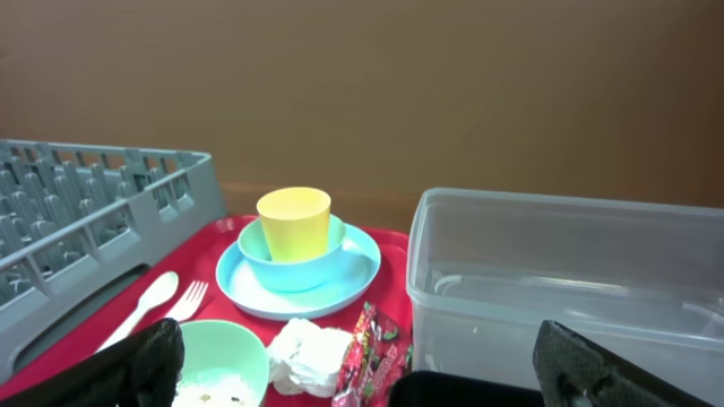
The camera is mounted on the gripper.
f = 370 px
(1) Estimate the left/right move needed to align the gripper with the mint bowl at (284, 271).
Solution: left by 0.08 metres
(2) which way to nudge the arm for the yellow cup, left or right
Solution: left
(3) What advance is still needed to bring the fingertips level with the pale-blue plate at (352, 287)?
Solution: about 0.25 metres
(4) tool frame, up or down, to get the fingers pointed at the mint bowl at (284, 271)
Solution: down
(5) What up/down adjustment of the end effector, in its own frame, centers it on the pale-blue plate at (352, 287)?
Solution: down by 0.17 metres
